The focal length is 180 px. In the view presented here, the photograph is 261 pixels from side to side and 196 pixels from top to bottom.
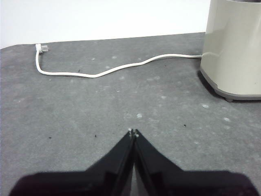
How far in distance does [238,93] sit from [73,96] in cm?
32.1

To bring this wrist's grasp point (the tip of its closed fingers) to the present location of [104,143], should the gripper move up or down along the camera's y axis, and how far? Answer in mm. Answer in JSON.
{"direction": "down", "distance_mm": 42}

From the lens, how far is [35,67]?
0.542 metres

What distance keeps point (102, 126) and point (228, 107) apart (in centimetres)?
22.7

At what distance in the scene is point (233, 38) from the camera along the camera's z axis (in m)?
0.291

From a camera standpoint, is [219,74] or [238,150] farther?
[219,74]

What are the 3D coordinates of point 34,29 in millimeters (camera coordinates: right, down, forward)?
(-377, -263, 709)

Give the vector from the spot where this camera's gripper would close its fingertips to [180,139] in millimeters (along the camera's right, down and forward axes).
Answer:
(71, 36, 149)

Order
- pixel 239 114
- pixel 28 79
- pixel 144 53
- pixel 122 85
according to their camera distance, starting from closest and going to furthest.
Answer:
pixel 239 114, pixel 122 85, pixel 28 79, pixel 144 53

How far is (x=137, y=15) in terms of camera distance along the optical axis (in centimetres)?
71.3

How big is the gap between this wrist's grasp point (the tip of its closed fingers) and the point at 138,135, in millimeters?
13

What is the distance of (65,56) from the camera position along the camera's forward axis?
0.602 metres

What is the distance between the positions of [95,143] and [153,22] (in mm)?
595

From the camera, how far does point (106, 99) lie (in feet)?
1.260

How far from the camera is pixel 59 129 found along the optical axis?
31.5 centimetres

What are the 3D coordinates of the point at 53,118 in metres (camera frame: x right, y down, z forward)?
(-0.147, 0.037, 0.341)

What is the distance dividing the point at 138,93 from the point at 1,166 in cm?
25.9

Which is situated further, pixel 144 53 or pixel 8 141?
pixel 144 53

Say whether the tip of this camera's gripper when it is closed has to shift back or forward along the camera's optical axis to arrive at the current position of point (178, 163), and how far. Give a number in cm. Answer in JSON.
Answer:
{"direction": "forward", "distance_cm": 11.5}

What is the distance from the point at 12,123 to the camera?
0.335 metres

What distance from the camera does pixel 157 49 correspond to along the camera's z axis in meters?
0.614

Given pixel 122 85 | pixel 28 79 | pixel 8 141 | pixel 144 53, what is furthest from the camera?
pixel 144 53

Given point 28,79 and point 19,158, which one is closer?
point 19,158

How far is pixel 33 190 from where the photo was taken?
0.171ft

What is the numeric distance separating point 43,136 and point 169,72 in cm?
31.6

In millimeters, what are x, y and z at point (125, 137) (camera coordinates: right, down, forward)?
(-5, 25, 115)

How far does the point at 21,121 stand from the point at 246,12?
405 millimetres
